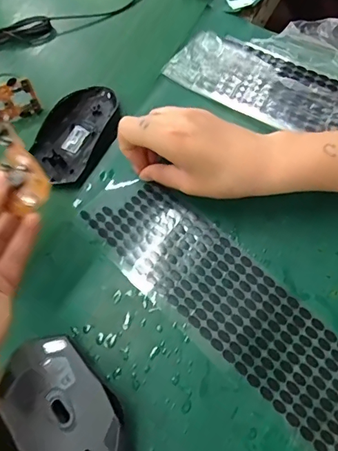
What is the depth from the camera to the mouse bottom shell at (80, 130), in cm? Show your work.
Edges: (110, 89), (48, 177)
True size across the line of sight: about 10.8 cm
Apparent size = sqrt((110 - 48)^2 + (177 - 89)^2) = 108 px
Focal length: about 430 px
Distance from the camera = focal length * true size / apparent size = 430 * 10.8 / 108 = 43.0 cm
